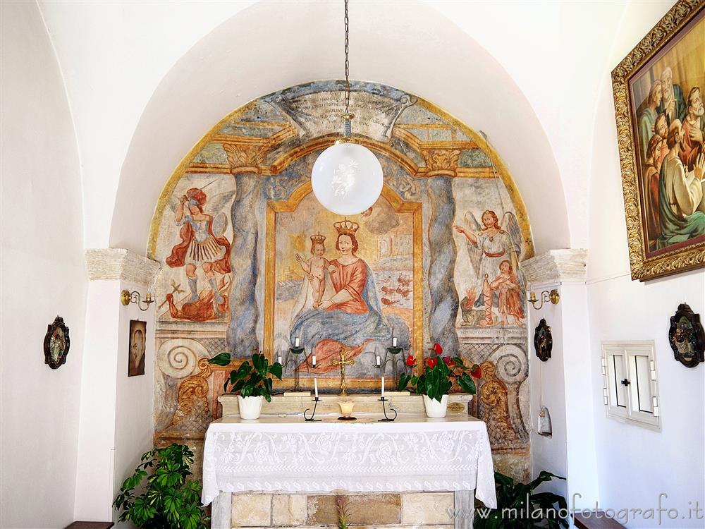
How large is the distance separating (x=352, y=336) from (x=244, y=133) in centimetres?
248

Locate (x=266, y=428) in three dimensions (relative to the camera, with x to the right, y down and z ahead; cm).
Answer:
(-76, 146, 532)

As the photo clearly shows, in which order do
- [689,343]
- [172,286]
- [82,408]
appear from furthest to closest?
[172,286]
[82,408]
[689,343]

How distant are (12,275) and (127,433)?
6.90ft

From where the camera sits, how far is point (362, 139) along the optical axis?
6.58 metres

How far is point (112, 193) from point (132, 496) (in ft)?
8.72

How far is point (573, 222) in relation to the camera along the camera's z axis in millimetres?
5379

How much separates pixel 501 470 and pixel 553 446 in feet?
2.53

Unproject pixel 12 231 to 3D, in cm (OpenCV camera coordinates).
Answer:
(-229, -22, 403)

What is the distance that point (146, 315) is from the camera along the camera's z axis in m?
6.01

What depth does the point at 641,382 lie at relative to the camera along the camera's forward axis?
450 centimetres

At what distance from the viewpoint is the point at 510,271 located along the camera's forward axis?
6.40 m

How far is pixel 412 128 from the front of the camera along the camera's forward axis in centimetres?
655

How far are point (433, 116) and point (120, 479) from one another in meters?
4.77

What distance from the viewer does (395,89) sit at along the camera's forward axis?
21.4 feet

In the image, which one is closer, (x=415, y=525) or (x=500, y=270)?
(x=415, y=525)

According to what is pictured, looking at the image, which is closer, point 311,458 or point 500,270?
point 311,458

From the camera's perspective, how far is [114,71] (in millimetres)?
4996

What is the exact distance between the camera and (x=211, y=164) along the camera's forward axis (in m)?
6.41

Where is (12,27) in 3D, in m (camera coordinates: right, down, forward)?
(-2.36, -1.64, 4.14)

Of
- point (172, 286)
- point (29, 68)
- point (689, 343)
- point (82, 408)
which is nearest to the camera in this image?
point (689, 343)

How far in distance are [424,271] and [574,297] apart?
1.59 meters

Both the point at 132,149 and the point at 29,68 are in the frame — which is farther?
the point at 132,149
